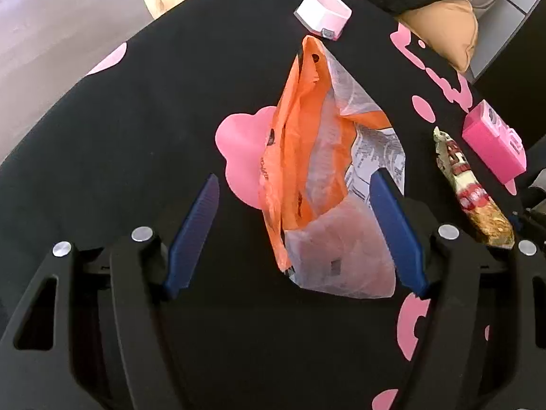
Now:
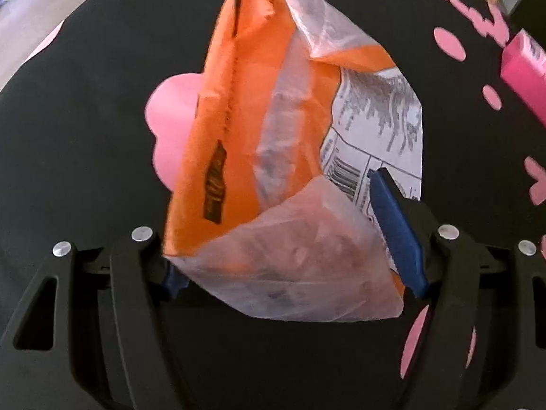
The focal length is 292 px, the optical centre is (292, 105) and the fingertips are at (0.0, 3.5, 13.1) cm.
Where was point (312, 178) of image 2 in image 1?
[344, 197]
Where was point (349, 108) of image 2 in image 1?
[360, 152]
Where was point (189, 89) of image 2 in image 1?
[247, 126]
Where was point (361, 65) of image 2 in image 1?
[371, 124]
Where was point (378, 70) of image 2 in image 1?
[381, 128]
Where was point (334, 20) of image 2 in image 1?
[358, 91]
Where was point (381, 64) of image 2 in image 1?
[383, 124]
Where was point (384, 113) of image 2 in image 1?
[381, 158]
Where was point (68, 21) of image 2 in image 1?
[130, 44]
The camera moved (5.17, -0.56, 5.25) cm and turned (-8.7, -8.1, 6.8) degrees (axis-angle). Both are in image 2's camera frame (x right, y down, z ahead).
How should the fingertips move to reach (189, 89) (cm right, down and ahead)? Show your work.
Match in image 1: (247, 126)
Lens distortion: small
Corrected for the turn = (247, 126) rotated by (8.7, 8.1, -6.8) degrees = (289, 84)
Shift in x = 289 - 189 = 100 px
Pixels from centre = 289 - 292 = -3 px
Depth = (focal length × move right - pixels from centre × move ahead) / shift = (292 × 5.17 - (-3) × 5.25) / 100 = (1509.64 - (-15.75)) / 100 = 1525.39 / 100 = 15.3 cm
Right of the camera ≈ -5.6 cm
Down from the camera ≈ -0.9 cm
Offset = (right, down, depth) - fingertips = (-5.6, -0.9, 15.3) - (0.0, 3.5, 13.1) = (-5.6, -4.4, 2.2) cm
If I closed now, would that point be between the fingertips? no
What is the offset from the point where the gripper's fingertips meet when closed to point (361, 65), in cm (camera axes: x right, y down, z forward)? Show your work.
Match in image 1: (371, 124)
Lens distortion: small
Corrected for the turn = (371, 124) rotated by (8.7, 8.1, -6.8) degrees = (417, 67)
Shift in x = 417 - 361 = 56 px
Pixels from centre = 417 - 292 = 125 px
Depth = (focal length × move right - pixels from centre × move ahead) / shift = (292 × 5.17 - 125 × 5.25) / 56 = (1509.64 - 656.25) / 56 = 853.39 / 56 = 15.2 cm
Right of the camera = (x - centre x) × depth / focal length = (361 - 292) × 15.2 / 292 = 3.6 cm
Down from the camera = (y - centre y) × depth / focal length = (65 - 105) × 15.2 / 292 = -2.1 cm
Offset = (right, down, depth) - fingertips = (3.6, -2.1, 15.2) - (0.0, 3.5, 13.1) = (3.6, -5.6, 2.1) cm
If I closed now, would that point be between the fingertips? no
